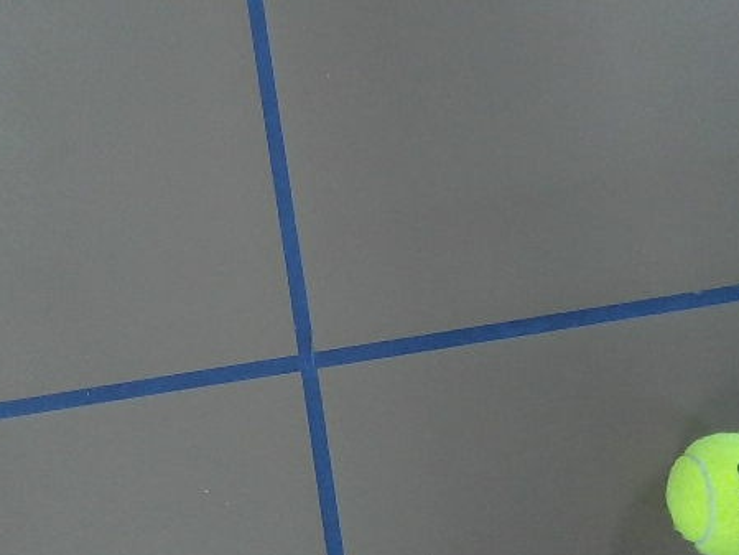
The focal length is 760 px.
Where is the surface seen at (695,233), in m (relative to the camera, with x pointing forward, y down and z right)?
(0.460, -0.027, 0.196)

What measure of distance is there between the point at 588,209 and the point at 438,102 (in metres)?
0.112

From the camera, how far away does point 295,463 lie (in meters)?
0.450

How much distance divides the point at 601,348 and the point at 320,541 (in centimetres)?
20.1

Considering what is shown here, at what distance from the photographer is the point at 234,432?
1.485 feet

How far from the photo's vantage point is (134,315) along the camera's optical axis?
0.461 metres

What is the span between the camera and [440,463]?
448 millimetres

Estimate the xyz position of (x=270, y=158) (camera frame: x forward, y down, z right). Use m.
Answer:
(0.470, -0.073, -0.061)

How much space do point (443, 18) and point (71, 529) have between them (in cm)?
38.2

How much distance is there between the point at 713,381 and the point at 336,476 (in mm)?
230

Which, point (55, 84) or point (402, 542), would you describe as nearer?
point (402, 542)

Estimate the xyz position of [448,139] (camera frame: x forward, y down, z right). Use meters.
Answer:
(0.469, -0.085, 0.048)

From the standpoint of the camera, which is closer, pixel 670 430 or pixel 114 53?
pixel 670 430

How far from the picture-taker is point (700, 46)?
0.472 metres

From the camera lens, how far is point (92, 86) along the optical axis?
1.567 feet

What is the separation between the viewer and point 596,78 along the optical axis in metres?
0.471

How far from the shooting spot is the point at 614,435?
448 millimetres

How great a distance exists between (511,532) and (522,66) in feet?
0.920

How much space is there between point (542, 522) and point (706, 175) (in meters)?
0.230

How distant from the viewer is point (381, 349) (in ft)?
1.497
